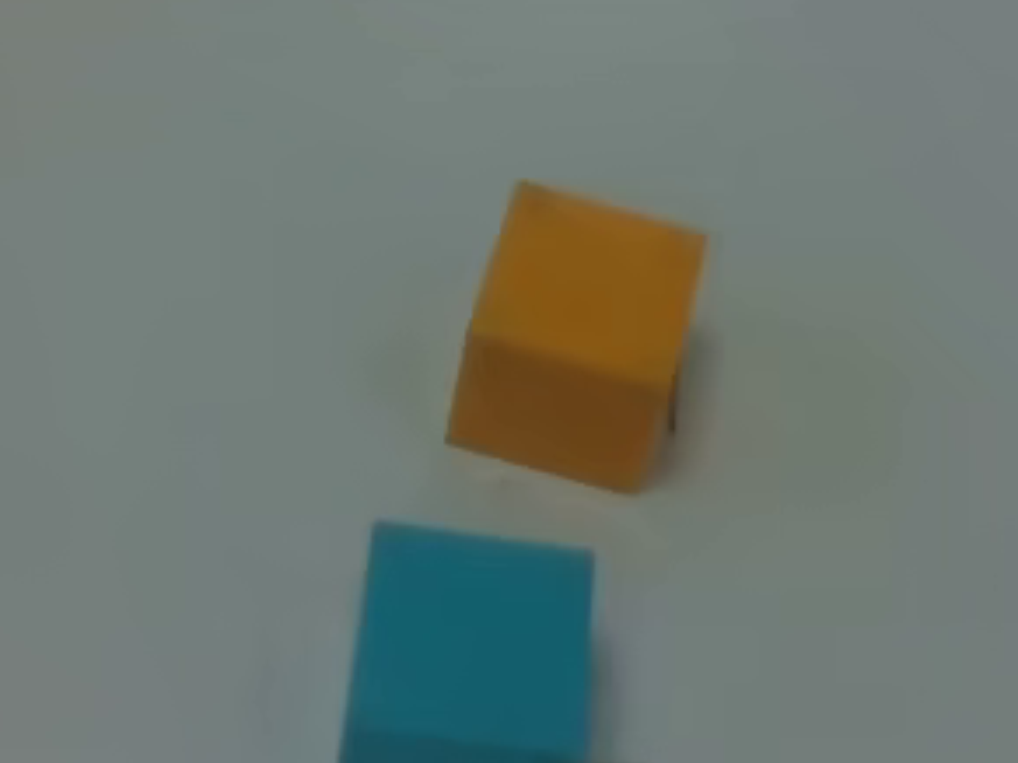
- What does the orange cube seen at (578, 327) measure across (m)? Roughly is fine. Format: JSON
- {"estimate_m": 0.04}
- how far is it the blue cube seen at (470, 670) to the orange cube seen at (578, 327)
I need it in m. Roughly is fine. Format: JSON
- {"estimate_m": 0.08}
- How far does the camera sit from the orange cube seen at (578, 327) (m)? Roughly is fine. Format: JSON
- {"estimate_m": 0.40}
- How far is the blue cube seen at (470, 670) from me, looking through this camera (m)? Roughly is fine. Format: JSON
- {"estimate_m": 0.36}
